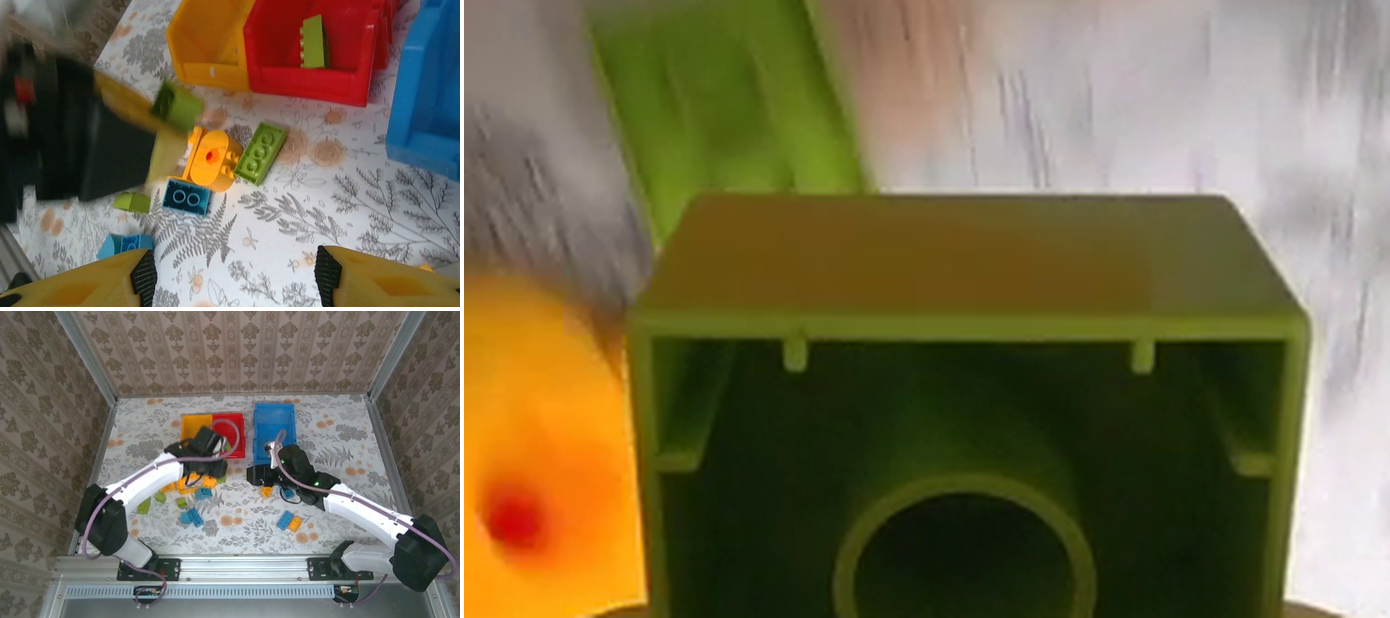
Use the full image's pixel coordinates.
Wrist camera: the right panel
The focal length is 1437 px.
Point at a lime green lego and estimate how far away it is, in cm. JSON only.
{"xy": [965, 380], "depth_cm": 7.3}
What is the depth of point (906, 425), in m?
0.070
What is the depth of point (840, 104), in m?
0.200
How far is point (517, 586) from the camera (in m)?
0.173
